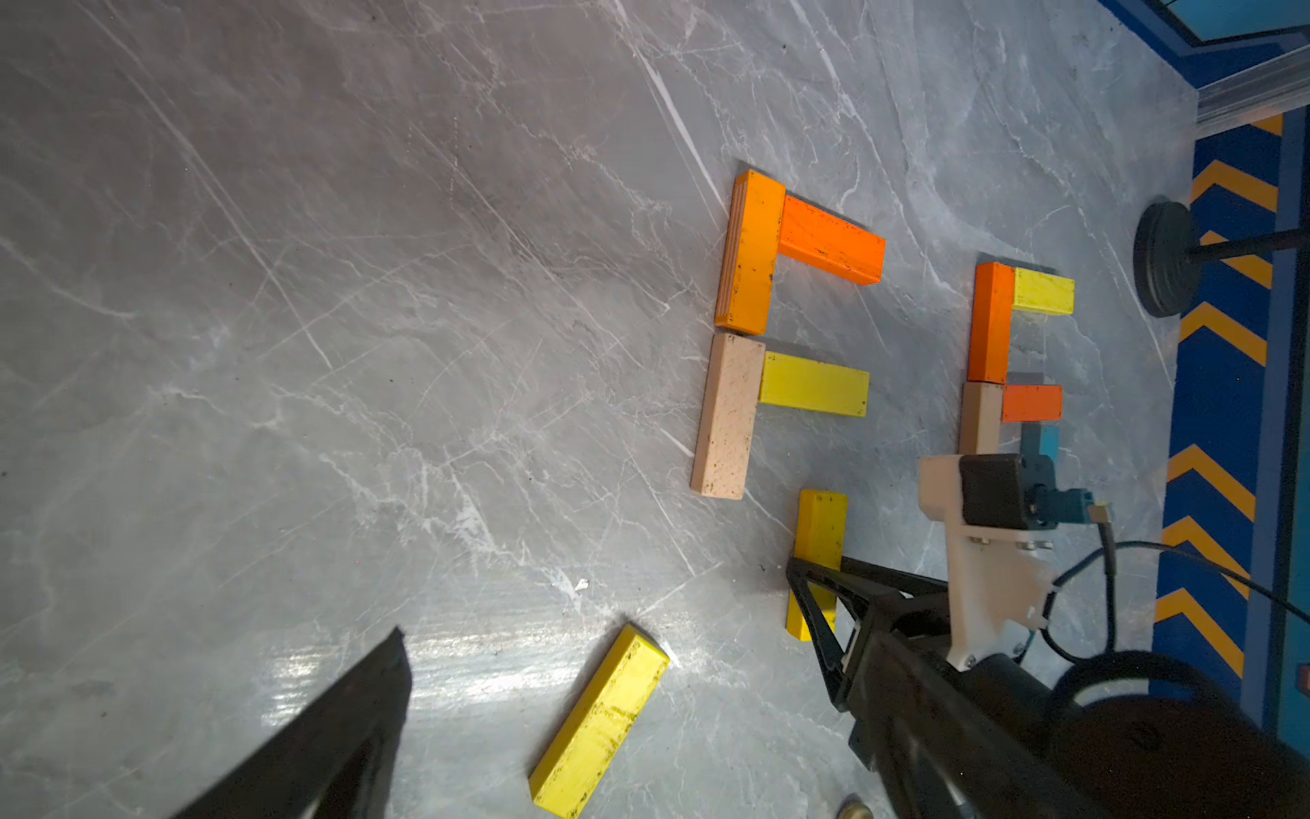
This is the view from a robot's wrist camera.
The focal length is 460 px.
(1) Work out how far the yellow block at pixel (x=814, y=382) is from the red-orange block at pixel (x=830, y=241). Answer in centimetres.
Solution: About 8.6 cm.
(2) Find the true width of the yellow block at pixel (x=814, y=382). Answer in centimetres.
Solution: Looks like 3.0 cm.
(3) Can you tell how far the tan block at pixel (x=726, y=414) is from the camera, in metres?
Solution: Looks like 0.265 m.
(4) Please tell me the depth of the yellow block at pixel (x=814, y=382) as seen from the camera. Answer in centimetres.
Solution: Estimated at 29.0 cm.
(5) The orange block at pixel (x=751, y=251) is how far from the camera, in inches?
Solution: Its depth is about 10.6 in.
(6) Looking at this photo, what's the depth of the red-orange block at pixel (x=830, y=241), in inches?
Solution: It's roughly 11.5 in from the lens.
